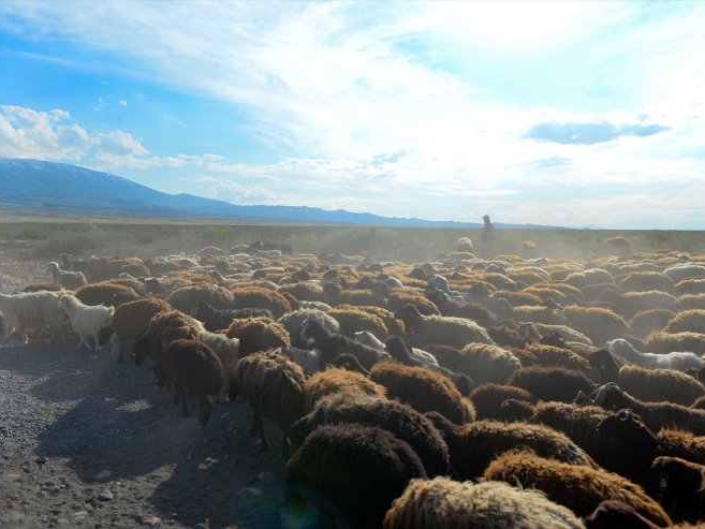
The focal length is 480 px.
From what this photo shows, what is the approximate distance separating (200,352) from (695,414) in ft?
24.8

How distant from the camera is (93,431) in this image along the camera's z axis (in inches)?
304

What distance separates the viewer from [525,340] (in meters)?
11.9

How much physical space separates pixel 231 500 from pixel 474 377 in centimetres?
592

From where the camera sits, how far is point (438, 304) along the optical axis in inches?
597

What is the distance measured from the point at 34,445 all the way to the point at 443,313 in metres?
10.7

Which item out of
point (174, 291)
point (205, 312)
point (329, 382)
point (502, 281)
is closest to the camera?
point (329, 382)

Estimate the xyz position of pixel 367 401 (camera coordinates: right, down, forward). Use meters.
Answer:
(0.19, 1.67, 5.82)

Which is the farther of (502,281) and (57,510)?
(502,281)

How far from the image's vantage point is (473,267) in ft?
89.8

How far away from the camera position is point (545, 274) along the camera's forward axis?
73.4 ft

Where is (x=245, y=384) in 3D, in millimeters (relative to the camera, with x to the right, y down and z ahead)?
(-1686, 1897, 7630)

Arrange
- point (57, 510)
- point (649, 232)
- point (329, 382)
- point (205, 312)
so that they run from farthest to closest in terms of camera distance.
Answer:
point (649, 232), point (205, 312), point (329, 382), point (57, 510)

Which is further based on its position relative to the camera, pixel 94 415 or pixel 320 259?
pixel 320 259

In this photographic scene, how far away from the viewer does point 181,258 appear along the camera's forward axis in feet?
93.4

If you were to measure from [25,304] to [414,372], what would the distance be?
11.3 metres

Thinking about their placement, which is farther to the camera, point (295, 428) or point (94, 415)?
point (94, 415)

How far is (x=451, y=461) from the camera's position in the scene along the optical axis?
563cm

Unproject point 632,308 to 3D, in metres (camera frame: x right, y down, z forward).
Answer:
(9.70, 1.53, 16.29)

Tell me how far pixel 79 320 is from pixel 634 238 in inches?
2068

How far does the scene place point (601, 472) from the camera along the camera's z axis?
4.48 m

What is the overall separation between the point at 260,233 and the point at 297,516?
181 feet

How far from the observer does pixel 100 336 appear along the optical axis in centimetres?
1185
